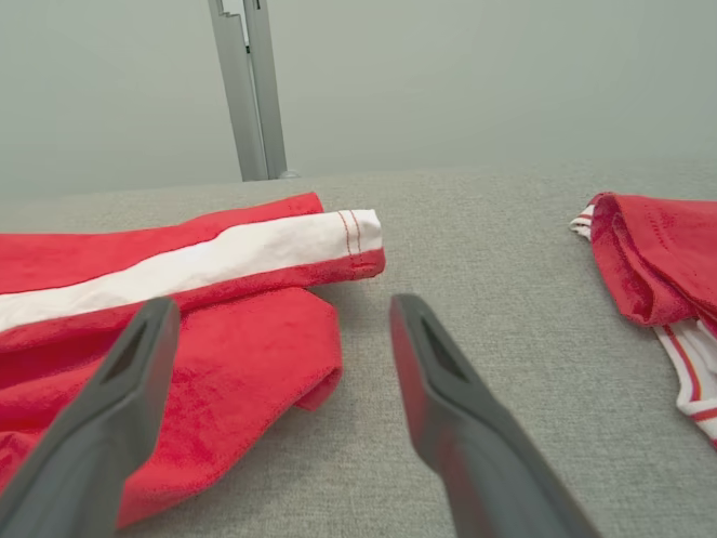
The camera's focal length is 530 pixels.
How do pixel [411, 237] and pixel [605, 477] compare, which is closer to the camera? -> pixel [605, 477]
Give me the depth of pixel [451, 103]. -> 753 millimeters
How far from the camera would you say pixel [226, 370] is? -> 206 millimeters
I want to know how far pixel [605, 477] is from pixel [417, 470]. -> 69 millimeters
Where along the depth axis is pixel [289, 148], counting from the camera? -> 786 millimeters
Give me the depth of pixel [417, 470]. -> 220 millimeters
